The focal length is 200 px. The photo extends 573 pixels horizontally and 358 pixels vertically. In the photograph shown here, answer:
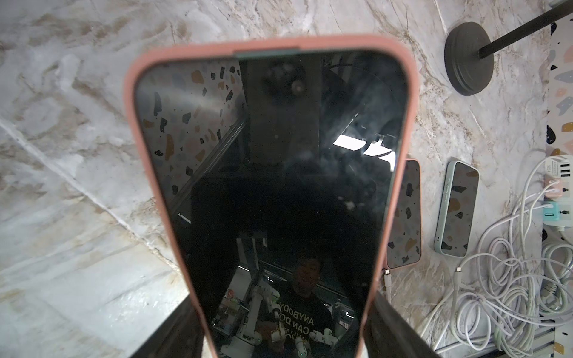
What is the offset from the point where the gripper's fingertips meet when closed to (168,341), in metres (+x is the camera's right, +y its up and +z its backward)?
(-0.035, 0.006, 0.034)

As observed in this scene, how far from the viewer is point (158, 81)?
55 mm

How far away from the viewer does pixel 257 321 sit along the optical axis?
0.08m

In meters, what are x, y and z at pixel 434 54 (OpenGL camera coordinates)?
(0.249, 0.203, -0.329)

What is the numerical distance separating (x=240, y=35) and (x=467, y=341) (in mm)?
563

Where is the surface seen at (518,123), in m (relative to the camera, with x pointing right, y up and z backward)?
(0.493, 0.123, -0.421)

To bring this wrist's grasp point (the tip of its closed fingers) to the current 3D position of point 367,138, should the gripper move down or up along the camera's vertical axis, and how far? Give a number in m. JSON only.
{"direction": "up", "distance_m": 0.063}

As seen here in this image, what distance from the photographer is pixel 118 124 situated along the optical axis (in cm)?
18.3

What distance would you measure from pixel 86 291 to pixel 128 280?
0.03 m

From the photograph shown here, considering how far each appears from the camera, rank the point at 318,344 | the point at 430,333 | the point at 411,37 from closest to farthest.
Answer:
1. the point at 318,344
2. the point at 411,37
3. the point at 430,333

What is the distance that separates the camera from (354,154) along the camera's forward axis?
0.06m

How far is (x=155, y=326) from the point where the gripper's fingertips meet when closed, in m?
0.18

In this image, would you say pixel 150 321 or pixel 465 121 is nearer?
pixel 150 321

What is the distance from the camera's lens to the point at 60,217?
0.556 ft

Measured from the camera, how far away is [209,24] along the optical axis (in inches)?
8.20

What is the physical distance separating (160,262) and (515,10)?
748 millimetres

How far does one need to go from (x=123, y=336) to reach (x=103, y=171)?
14.3 centimetres

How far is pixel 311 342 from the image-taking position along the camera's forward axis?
63 mm

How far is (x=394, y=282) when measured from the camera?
0.30 m

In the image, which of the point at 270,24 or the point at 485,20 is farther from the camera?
the point at 485,20

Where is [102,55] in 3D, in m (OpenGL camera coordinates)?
(-0.160, 0.108, -0.178)

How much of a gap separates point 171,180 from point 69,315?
0.21 meters

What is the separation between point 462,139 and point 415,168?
144 millimetres

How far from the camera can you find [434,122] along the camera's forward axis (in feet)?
1.08

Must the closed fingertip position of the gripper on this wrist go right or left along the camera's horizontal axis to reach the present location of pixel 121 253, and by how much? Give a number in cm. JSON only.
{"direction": "left", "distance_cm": 14.9}

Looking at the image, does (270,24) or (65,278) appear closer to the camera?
(65,278)

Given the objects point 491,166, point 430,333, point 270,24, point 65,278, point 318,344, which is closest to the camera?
point 318,344
